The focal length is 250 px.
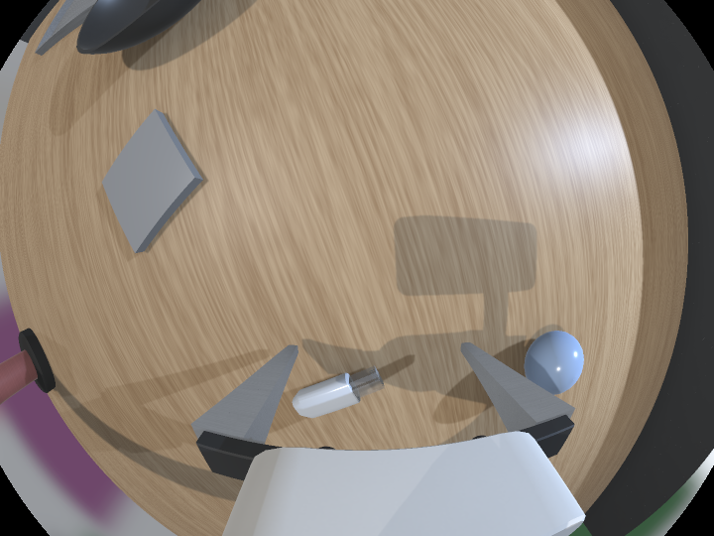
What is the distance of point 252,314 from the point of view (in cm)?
12.1

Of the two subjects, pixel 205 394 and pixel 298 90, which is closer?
pixel 298 90

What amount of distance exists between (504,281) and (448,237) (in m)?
0.043

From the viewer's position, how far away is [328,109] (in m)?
0.105

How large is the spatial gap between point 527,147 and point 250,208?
6.04 inches

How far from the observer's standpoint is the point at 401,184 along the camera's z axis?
113 millimetres

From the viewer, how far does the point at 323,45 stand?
0.097m

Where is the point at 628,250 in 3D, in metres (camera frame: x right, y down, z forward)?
(0.229, -0.015, 0.125)

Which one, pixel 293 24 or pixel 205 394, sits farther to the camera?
pixel 205 394

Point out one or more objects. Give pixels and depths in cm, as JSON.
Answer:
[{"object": "tile", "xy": [150, 181], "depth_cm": 9.8}, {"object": "plug", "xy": [337, 393], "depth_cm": 11.8}, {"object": "ball", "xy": [554, 361], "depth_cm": 10.0}]

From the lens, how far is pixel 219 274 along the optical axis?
11.7 centimetres

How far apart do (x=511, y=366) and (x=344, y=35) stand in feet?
0.723

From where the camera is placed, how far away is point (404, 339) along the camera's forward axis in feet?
0.416

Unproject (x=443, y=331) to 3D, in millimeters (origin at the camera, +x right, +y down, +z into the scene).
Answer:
(46, 34, 127)

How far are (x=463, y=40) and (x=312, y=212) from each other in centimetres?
13.8

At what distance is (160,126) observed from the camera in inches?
3.66

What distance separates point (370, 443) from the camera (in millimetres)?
140
